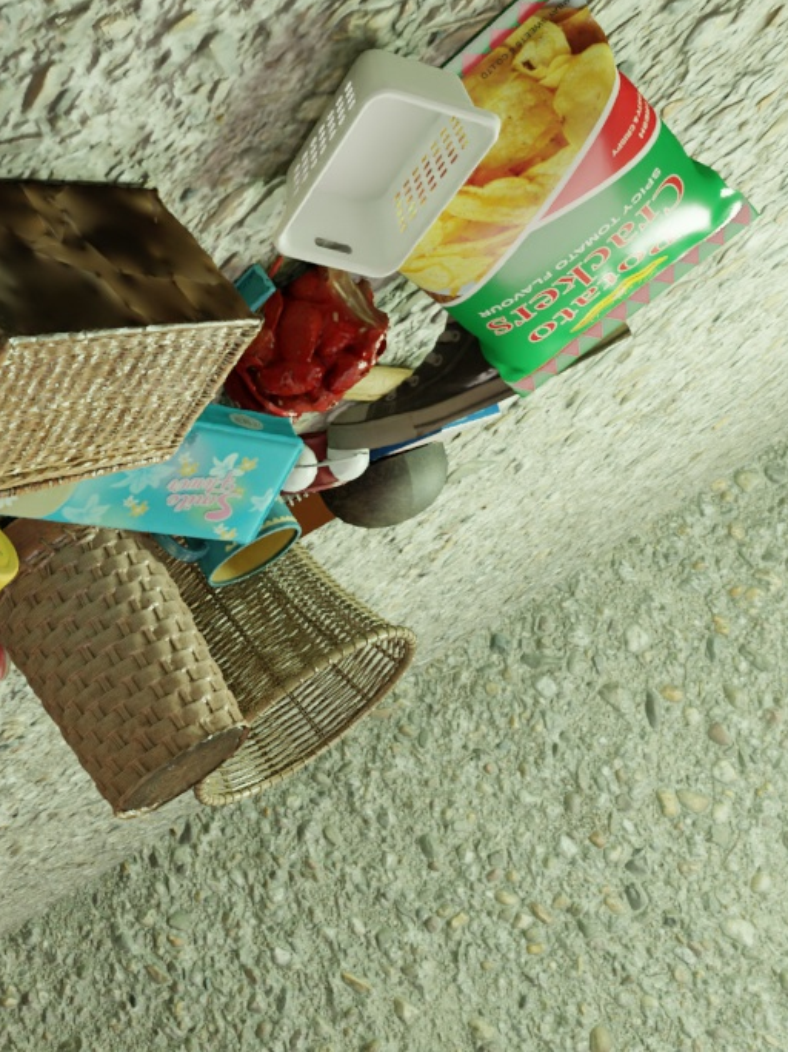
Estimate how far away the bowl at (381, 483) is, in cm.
128.3
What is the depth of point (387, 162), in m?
0.760
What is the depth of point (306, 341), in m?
0.894
